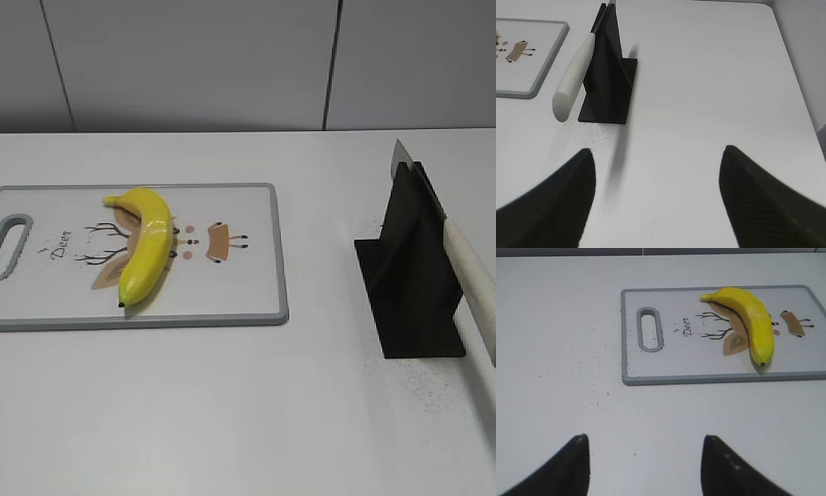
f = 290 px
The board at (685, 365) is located 13 inches from the end effector's fingertips.
